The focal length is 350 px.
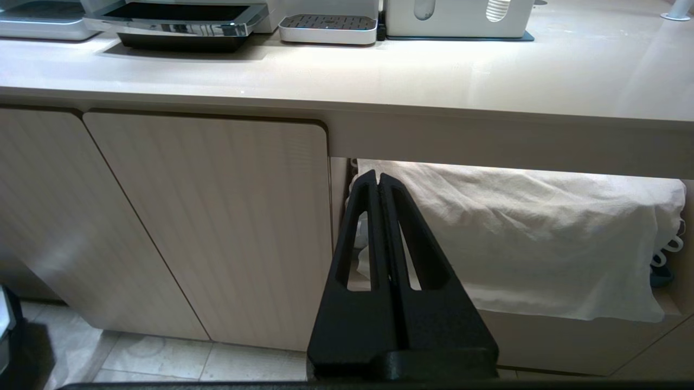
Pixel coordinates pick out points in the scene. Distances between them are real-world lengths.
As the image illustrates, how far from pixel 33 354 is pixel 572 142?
1650 mm

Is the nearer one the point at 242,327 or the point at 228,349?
the point at 242,327

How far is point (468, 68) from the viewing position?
24.02 inches

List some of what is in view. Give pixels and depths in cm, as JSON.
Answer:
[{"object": "white cloth", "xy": [520, 238], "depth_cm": 82.1}]

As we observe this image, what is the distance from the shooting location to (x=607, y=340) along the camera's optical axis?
3.036ft

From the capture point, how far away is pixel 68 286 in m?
1.003

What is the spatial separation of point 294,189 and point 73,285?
81.8cm

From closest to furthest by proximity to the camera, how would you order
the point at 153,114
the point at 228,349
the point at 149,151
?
the point at 153,114, the point at 149,151, the point at 228,349

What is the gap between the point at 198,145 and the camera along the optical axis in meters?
0.592

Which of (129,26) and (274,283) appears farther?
(274,283)

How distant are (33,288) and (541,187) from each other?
67.54 inches

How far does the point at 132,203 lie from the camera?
716 millimetres

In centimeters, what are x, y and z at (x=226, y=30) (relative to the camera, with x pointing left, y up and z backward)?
(20.8, 28.9, -60.4)

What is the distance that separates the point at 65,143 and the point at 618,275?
116.6 centimetres

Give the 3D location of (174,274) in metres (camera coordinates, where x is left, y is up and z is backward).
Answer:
(0.437, -0.189, -0.888)

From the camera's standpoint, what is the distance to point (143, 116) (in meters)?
0.561

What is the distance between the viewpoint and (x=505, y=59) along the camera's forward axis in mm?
640

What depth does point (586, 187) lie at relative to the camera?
2.706ft
